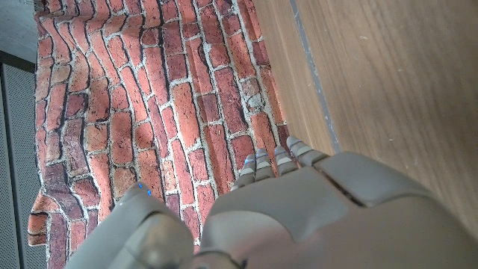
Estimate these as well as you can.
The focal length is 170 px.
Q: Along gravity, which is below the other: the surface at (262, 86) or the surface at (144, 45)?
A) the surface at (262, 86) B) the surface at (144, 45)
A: A)
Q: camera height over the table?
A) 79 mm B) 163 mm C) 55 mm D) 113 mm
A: D)
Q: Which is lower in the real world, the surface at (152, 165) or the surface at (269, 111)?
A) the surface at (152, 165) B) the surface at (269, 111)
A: B)
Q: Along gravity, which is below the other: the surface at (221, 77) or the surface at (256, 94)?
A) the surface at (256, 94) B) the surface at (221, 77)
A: A)
